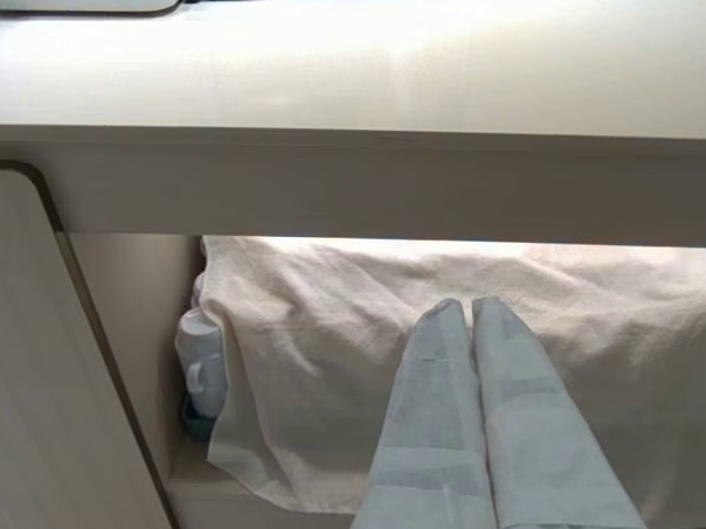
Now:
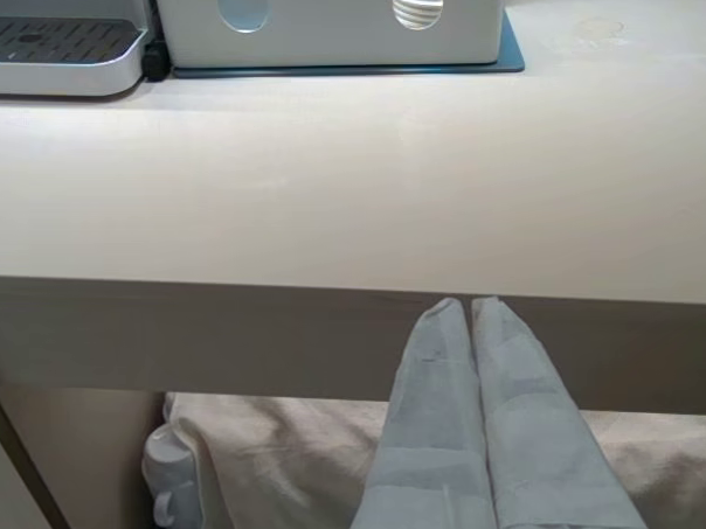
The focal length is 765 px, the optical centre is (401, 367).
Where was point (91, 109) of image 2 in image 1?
[140, 22]
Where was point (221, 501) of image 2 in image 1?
[244, 372]
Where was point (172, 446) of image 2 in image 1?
[202, 324]
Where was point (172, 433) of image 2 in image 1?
[202, 313]
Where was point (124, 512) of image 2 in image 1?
[162, 369]
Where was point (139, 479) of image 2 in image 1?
[173, 350]
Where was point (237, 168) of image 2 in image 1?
[265, 59]
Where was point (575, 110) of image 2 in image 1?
[534, 19]
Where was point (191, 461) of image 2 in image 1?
[217, 336]
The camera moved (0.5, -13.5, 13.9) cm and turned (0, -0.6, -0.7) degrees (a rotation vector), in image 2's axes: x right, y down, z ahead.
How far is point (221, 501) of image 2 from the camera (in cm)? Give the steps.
Match in image 1: (244, 372)
Lens distortion: small
With the camera's turn undone = (244, 372) rotated by (0, 0.6, 0.7) degrees = (252, 370)
Disparity in y = 370 - 501 = -131 px
Pixels from centre = 370 - 367 = 3 px
Depth = (focal length * move down - pixels from centre * move ahead) / disparity = (765 * (-13.5) - 3 * 13.9) / (-131) = (-10327.5 - 41.7) / (-131) = -10369.2 / (-131) = 79.2 cm
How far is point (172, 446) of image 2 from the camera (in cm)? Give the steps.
Match in image 1: (202, 324)
Lens distortion: small
With the camera's turn undone = (202, 324) rotated by (0, 0.6, 0.7) degrees = (211, 322)
Disparity in y = 322 - 446 = -124 px
Pixels from centre = 322 - 367 = -45 px
Depth = (focal length * move down - pixels from centre * move ahead) / disparity = (765 * (-13.5) - (-45) * 13.9) / (-124) = (-10327.5 - (-625.5)) / (-124) = -9702 / (-124) = 78.2 cm
